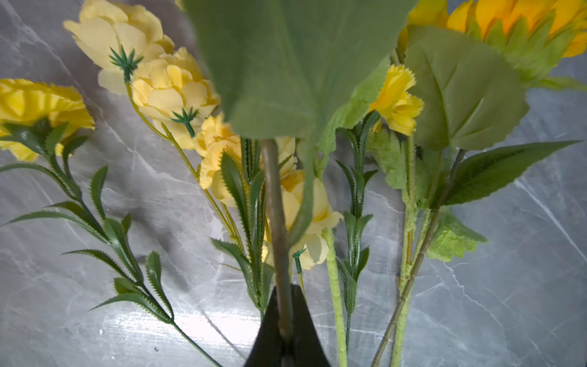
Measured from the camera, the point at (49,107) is 5.2in away.
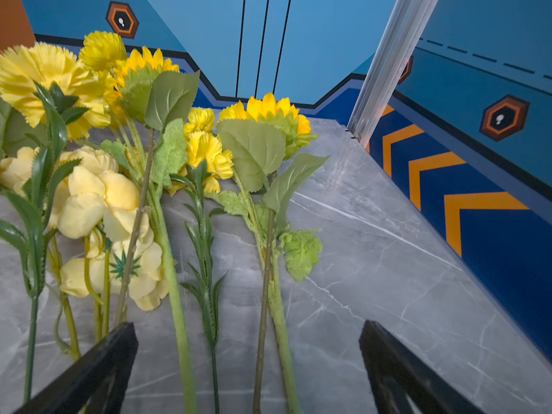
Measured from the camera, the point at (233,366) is 5.9in away.
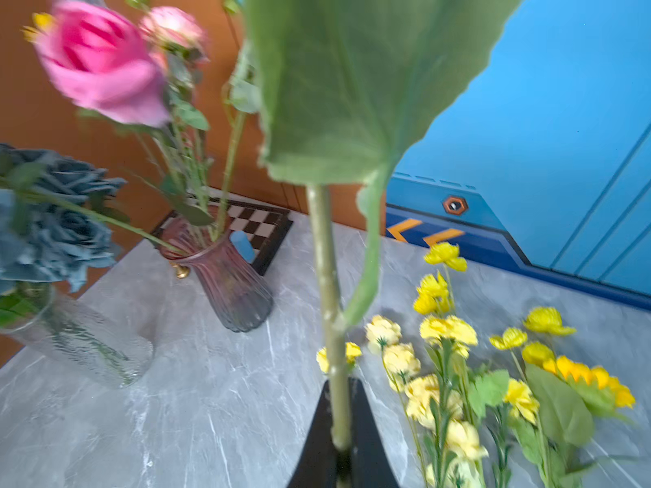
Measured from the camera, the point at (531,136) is 14.0in away.
